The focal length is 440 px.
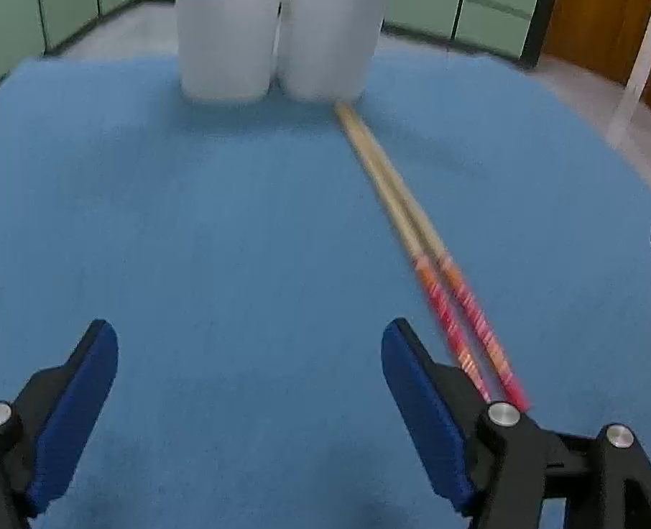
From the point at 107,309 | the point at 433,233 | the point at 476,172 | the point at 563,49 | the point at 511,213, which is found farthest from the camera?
the point at 563,49

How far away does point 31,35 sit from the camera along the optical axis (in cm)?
122.2

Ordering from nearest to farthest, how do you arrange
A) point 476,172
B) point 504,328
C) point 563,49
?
1. point 504,328
2. point 476,172
3. point 563,49

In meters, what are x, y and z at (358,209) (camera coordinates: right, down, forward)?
(0.018, -0.029, 0.235)

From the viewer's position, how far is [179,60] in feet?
0.90

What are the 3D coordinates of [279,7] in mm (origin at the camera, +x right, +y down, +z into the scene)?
(-25, -164, 249)

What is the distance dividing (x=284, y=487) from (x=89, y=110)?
27.5 cm

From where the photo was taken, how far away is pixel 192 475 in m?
0.13

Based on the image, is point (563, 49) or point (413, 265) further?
point (563, 49)

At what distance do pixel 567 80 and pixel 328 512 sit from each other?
2586 mm

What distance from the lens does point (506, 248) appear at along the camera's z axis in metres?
0.23

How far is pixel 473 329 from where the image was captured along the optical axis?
0.19 m

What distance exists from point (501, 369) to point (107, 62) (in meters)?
0.38

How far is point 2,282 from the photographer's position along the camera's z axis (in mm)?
165

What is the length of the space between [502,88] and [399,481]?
390 millimetres

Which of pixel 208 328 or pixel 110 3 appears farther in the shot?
pixel 110 3

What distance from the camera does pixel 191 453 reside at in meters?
0.14

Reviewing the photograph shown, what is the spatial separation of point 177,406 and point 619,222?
308 mm

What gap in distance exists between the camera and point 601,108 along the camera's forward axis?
6.136 feet

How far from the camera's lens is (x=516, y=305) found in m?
0.21

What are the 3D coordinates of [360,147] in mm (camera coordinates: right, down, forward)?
(23, -72, 269)

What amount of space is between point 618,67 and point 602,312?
3.06 m

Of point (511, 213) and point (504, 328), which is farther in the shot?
point (511, 213)
